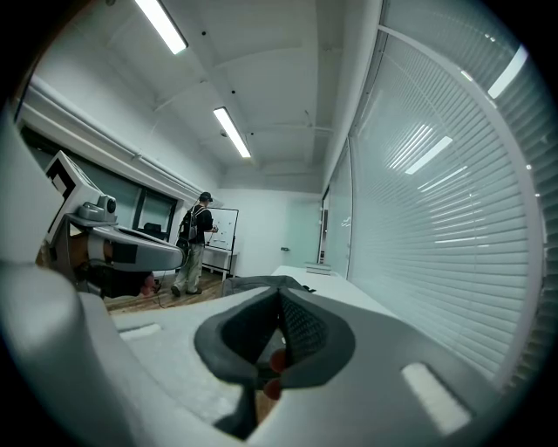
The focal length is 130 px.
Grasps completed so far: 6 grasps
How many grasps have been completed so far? 6 grasps have been completed so far.
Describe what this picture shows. A wide-angle view over a gripper's dark jaws shows a white room with a person in a cap standing near a whiteboard, and glass panels with blinds on the right.
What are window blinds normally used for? They are used to block or control light and give privacy.
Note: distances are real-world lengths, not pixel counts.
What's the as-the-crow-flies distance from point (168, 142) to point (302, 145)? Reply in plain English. The 3D distance between point (168, 142) and point (302, 145) comes to 306 cm.
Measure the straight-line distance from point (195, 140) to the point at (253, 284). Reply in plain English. The Euclidean distance from point (195, 140) to the point at (253, 284) measures 380 cm.
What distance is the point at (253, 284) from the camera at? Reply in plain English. The point at (253, 284) has a depth from the camera of 48 cm.
